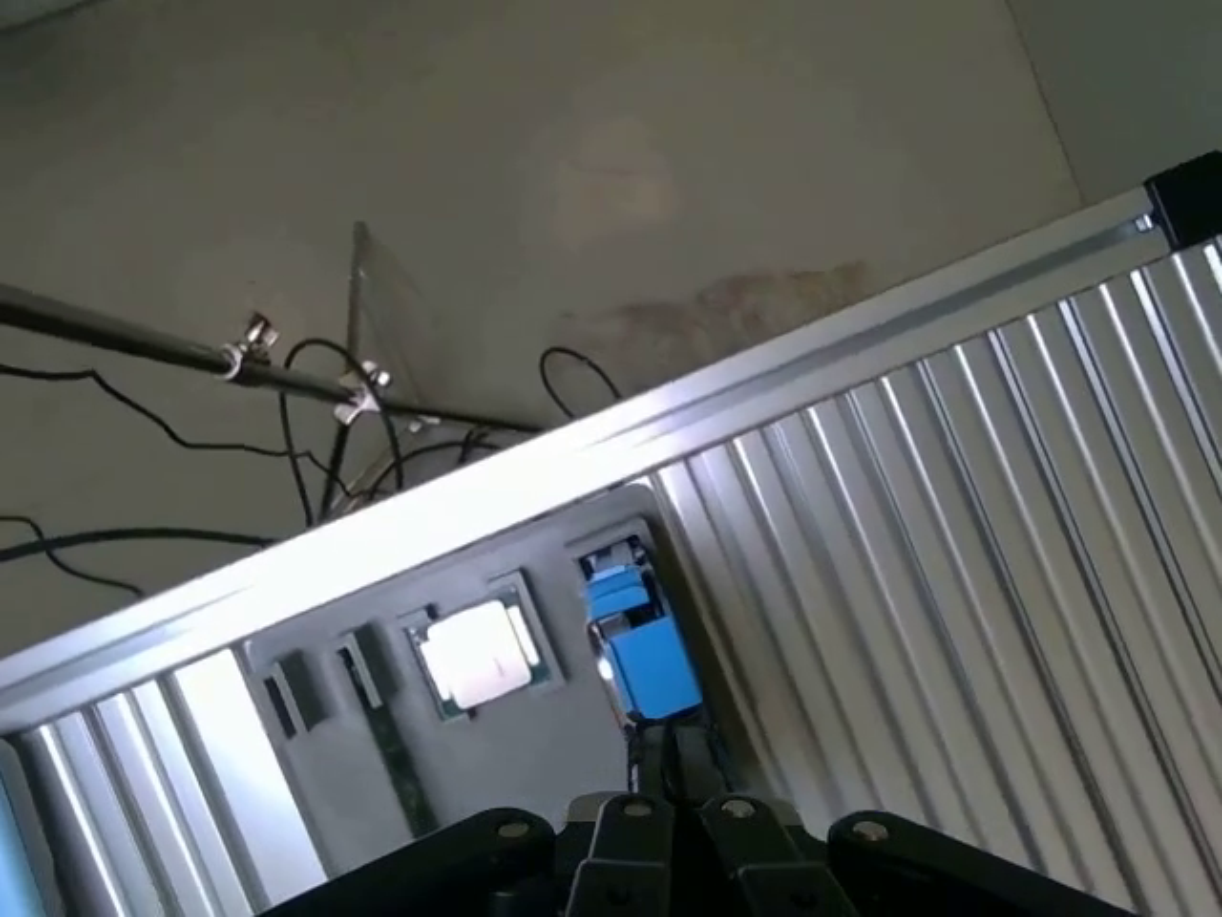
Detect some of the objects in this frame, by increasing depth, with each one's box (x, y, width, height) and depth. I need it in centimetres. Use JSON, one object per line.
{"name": "gray plastic tray", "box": [244, 485, 419, 386], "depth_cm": 35.2}
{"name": "black metal rod", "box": [0, 285, 540, 149], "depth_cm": 76.3}
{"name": "black cable", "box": [0, 527, 273, 37], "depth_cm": 118.7}

